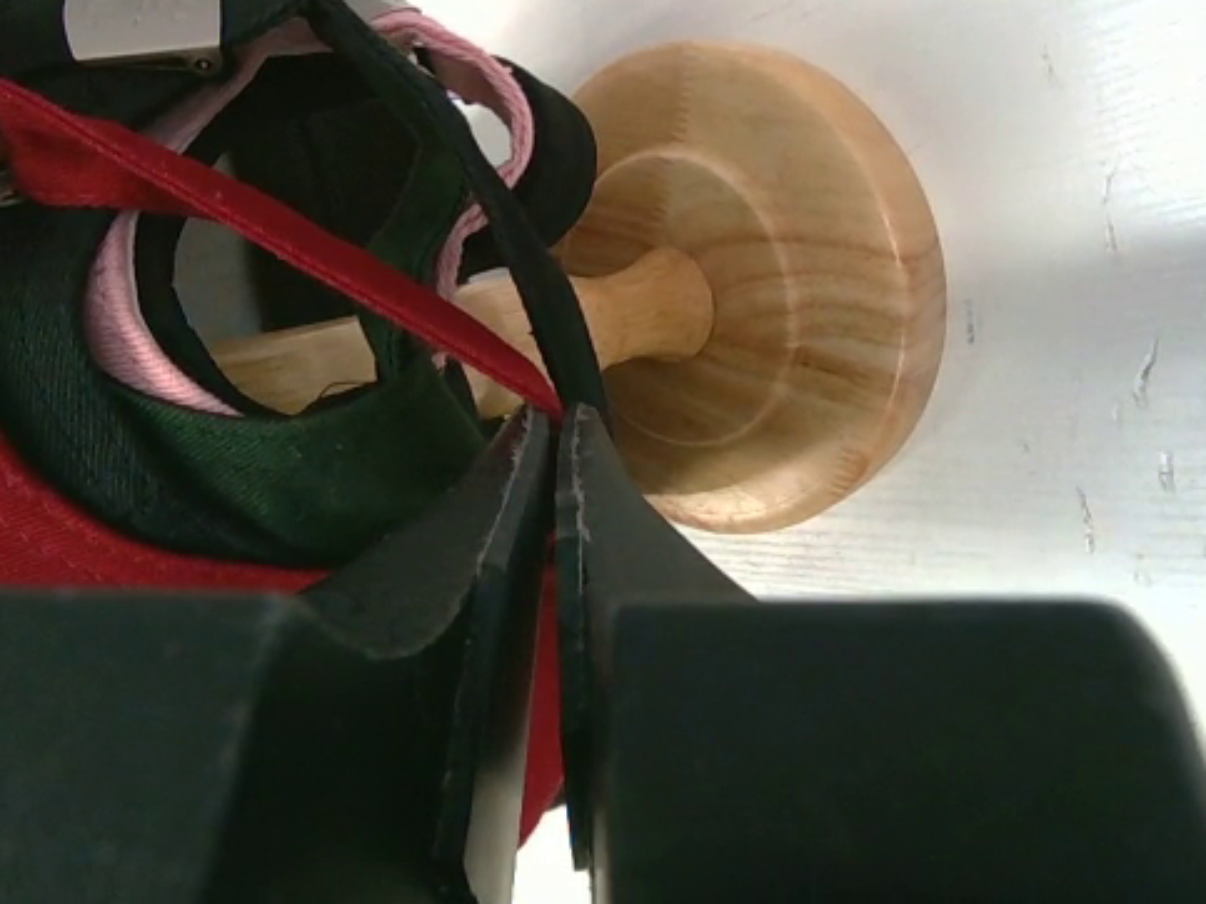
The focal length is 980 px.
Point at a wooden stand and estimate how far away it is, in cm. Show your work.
Location: (755, 248)
Opposite edges: (689, 43), (826, 505)
Apparent size = sqrt((826 - 689)^2 + (505 - 43)^2) = 482 px
Physical size ≈ 14.2 cm
Depth = focal length * physical size / apparent size = 980 * 14.2 / 482 = 28.9 cm
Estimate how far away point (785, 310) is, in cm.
27.8
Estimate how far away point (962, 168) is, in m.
0.260
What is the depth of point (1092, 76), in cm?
23.4
